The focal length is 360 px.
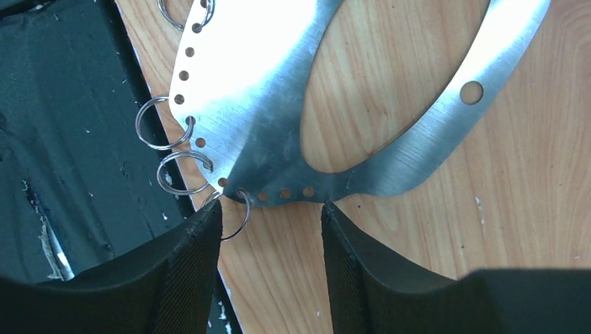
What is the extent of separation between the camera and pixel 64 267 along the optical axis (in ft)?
0.550

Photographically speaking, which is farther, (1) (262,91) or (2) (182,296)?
(1) (262,91)

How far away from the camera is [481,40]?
0.450ft

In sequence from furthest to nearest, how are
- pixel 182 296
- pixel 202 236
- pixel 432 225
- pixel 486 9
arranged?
pixel 432 225 → pixel 486 9 → pixel 202 236 → pixel 182 296

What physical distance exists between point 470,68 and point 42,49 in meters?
0.172

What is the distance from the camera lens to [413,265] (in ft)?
0.278

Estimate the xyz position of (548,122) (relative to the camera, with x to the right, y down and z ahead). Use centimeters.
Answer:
(9.9, -1.8, 14.4)

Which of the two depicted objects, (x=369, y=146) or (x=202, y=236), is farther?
(x=369, y=146)

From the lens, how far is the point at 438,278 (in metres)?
0.074

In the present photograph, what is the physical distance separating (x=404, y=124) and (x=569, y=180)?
7.1cm

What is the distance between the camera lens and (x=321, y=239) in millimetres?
161

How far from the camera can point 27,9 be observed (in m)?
0.140

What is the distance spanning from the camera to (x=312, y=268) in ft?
0.538

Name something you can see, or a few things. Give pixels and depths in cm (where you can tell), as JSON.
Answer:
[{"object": "black base rail", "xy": [33, 129], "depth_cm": 15.2}, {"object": "keyring", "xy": [189, 122]}]

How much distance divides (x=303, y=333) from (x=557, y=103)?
14.6cm

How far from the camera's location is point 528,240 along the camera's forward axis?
0.156 m

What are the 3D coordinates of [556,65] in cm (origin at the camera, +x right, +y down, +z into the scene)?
(9.9, -3.9, 13.8)

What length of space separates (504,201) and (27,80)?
206mm
